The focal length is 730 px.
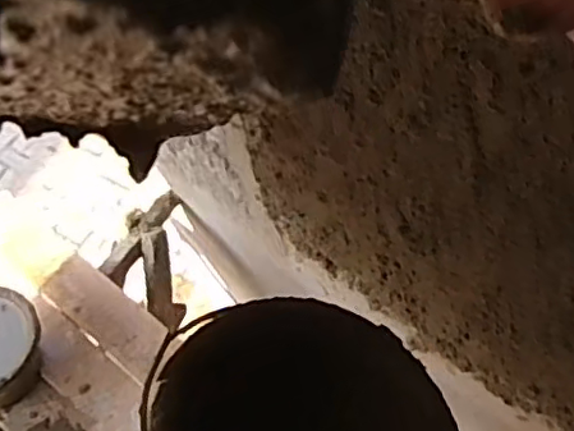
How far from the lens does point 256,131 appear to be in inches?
48.55

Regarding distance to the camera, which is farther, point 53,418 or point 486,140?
point 53,418

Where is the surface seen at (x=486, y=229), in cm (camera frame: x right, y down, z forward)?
(26.6, 1.9, 94.1)

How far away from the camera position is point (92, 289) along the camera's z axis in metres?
1.698

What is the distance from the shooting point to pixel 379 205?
1.111m

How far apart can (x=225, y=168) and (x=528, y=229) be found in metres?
0.762

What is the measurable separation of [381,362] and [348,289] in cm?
95.6

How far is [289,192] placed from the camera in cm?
131.4

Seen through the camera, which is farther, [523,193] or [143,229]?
[143,229]

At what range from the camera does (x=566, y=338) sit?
101.1 centimetres

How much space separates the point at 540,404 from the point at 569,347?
29.9 cm

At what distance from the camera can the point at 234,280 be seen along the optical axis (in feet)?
6.837

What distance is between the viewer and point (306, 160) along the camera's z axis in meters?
1.173

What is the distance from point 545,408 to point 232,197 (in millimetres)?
768

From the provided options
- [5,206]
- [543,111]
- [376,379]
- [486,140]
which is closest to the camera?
[376,379]

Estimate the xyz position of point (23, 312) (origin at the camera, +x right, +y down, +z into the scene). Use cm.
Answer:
(-52.1, 19.5, 154.6)

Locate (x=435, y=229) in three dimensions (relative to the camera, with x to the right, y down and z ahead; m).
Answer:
(0.218, 0.021, 1.046)

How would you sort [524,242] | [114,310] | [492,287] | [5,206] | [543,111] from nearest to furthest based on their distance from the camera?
1. [543,111]
2. [524,242]
3. [492,287]
4. [114,310]
5. [5,206]

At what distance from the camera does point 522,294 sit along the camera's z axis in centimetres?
100.7

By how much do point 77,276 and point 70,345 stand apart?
0.157 metres

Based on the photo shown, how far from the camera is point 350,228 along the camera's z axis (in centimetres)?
126.8

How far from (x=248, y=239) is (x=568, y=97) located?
118.7 centimetres
